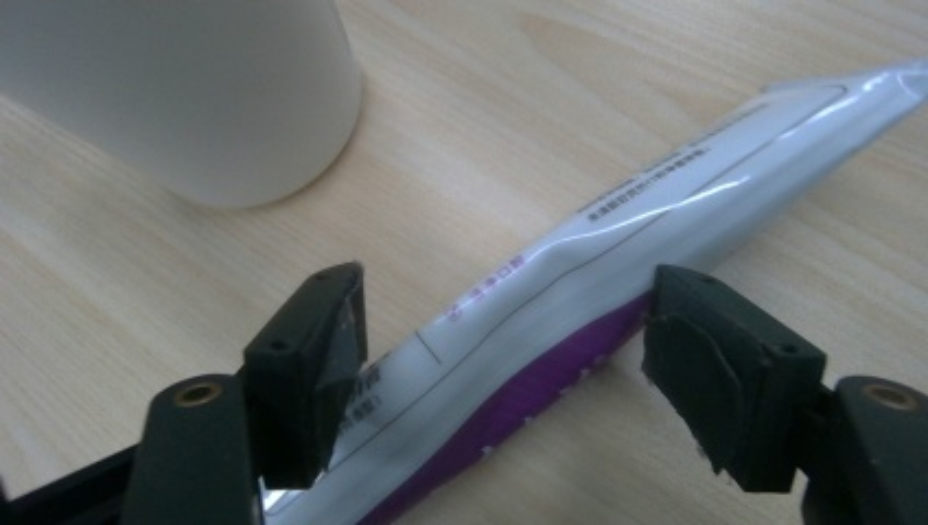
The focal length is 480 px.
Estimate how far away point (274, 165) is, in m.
0.126
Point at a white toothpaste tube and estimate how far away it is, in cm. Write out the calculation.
Position in the image: (484, 366)
Edges: (552, 233), (631, 335)
Size in the image = √((631 - 552)² + (335 - 233)²) = 129 px
Real size ≈ 2.7 cm
Distance = focal length × real size / size in the image = 480 × 2.7 / 129 = 10.0 cm
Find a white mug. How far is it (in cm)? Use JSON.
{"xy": [206, 86], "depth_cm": 9.5}
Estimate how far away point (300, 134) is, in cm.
12.4
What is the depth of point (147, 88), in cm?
8.9
